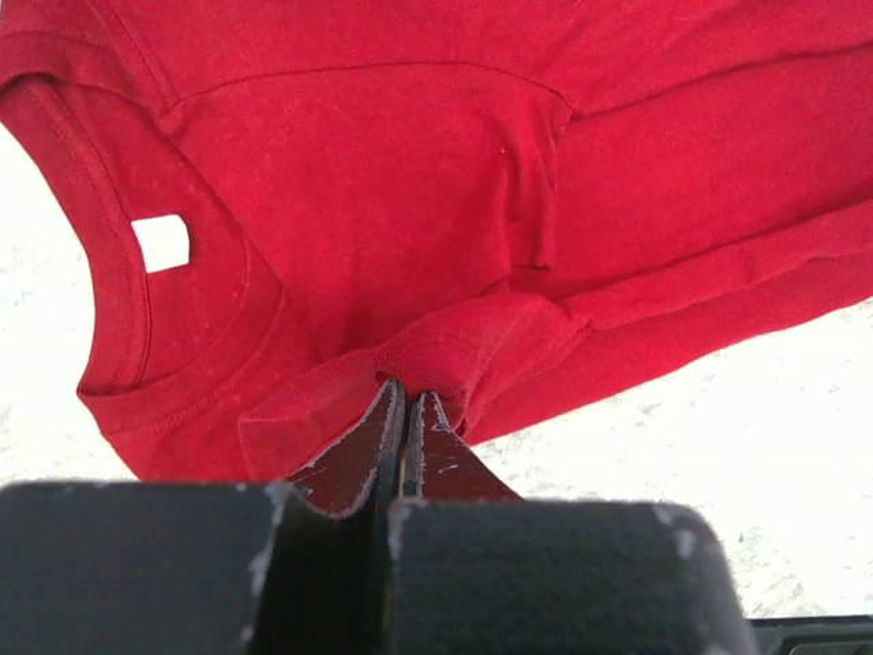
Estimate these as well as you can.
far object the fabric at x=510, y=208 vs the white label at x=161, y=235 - the fabric
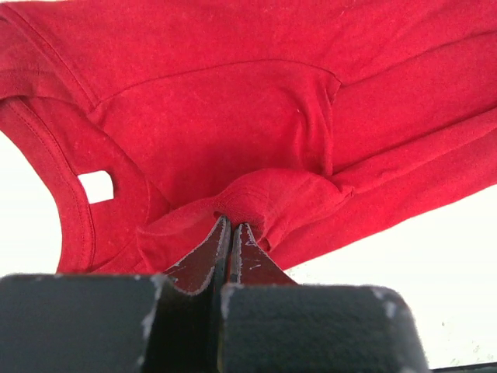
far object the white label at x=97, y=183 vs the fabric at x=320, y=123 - the fabric
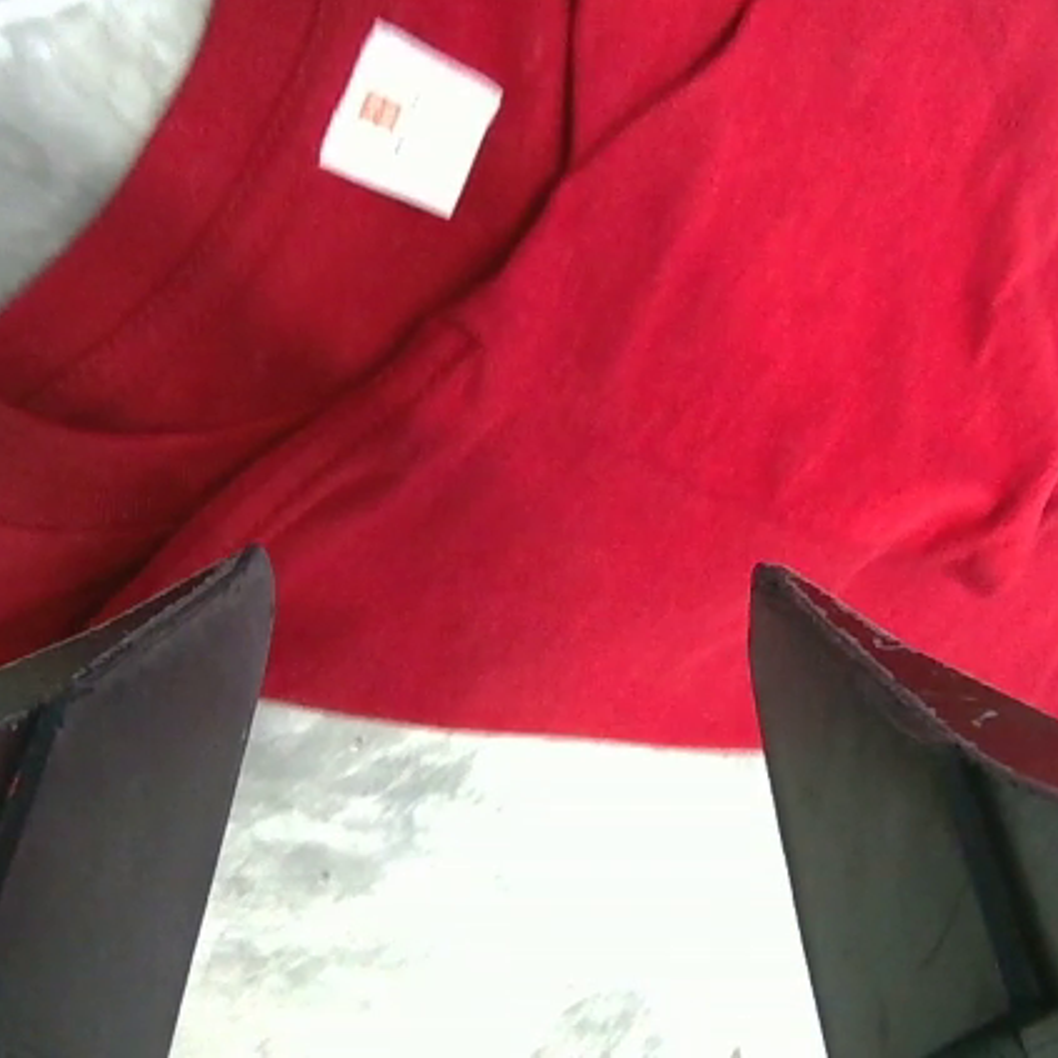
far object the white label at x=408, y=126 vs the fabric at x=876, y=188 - the fabric
